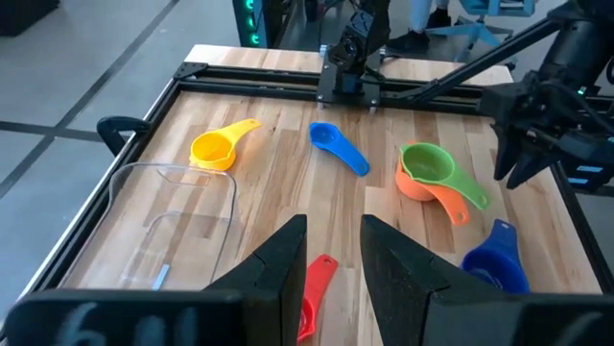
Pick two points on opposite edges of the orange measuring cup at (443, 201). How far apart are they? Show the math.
Actual size: about 12.5 cm
Edges: (395, 172), (469, 217)
Size in the image = sqrt((469 - 395)^2 + (217 - 172)^2) = 87 px
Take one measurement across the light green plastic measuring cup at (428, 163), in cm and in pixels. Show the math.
Actual size: about 12.9 cm
Edges: (400, 151), (481, 187)
Size in the image = sqrt((481 - 400)^2 + (187 - 151)^2) = 89 px
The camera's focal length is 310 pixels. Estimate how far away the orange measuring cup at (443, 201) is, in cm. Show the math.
Distance = focal length * actual size / size in the image = 310 * 12.5 / 87 = 44.5 cm
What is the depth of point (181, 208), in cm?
49.8
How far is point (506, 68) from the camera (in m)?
0.714
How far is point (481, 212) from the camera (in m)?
0.485
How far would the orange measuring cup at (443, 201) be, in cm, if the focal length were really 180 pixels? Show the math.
Distance = focal length * actual size / size in the image = 180 * 12.5 / 87 = 25.9 cm
